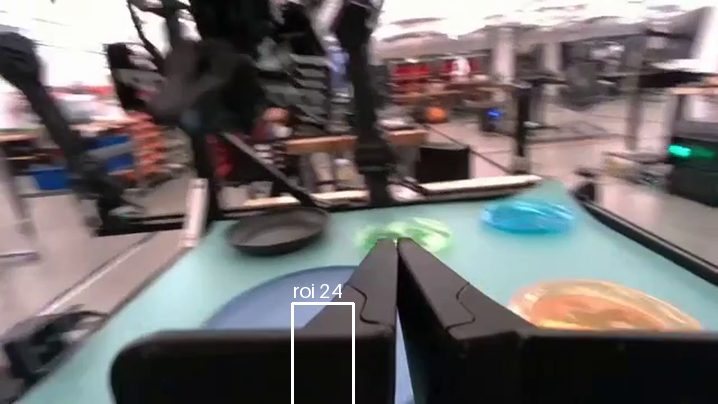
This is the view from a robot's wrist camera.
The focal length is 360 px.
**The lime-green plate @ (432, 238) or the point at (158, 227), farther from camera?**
point at (158, 227)

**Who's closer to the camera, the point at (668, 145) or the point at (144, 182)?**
point at (668, 145)

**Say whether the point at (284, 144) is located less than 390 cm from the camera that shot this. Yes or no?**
yes

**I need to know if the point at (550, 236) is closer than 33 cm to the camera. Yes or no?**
no

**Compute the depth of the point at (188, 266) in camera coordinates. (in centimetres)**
59.7

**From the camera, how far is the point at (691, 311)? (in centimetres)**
36.9

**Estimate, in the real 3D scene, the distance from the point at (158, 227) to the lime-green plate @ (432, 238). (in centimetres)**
59.1

